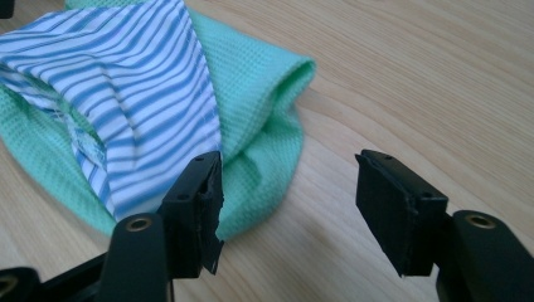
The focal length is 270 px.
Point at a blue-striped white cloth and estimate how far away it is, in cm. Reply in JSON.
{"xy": [108, 63], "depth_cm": 13.9}
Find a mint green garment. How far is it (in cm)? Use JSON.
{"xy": [262, 74], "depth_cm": 12.0}
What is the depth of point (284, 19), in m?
0.20
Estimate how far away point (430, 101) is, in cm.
16.6
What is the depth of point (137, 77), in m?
0.14
